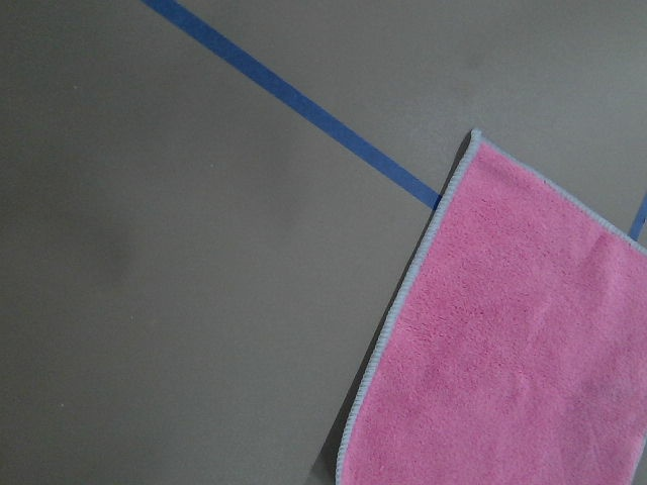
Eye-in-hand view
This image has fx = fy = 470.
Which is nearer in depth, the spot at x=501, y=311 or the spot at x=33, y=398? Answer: spot at x=33, y=398
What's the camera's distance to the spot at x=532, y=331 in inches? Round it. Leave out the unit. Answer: 12
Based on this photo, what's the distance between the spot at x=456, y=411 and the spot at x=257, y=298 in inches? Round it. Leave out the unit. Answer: 6
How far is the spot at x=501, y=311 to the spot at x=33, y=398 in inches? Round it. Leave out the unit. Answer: 11
